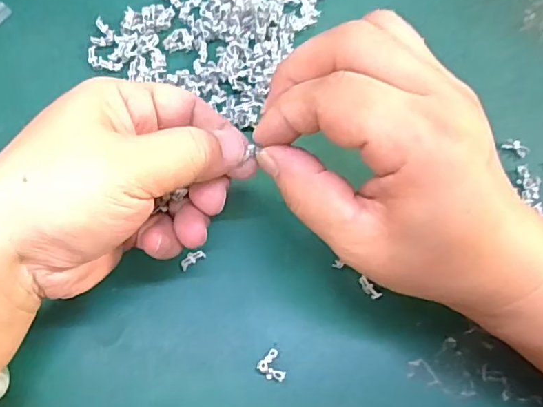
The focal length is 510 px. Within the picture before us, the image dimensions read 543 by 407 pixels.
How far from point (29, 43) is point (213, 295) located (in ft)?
0.572

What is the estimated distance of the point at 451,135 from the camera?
0.574 feet

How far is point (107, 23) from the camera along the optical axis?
28.9cm

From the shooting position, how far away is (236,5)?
296mm

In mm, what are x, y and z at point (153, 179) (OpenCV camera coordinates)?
(-43, -8, 180)

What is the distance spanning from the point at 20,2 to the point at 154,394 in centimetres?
23.1

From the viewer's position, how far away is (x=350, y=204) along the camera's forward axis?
199 millimetres

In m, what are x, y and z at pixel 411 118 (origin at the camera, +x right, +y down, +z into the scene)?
(0.042, -0.025, 0.178)

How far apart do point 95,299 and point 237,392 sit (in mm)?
80

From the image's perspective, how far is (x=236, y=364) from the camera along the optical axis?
0.767ft

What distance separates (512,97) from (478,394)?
0.161 meters

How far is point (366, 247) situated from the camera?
19.7cm

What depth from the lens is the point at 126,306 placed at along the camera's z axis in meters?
0.235

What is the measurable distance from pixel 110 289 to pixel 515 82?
0.244 m

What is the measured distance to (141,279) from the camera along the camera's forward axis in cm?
24.0

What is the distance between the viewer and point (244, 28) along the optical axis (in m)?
0.296

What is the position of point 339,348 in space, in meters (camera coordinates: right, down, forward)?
(0.031, 0.070, 0.245)

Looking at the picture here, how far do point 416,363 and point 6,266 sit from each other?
0.618ft
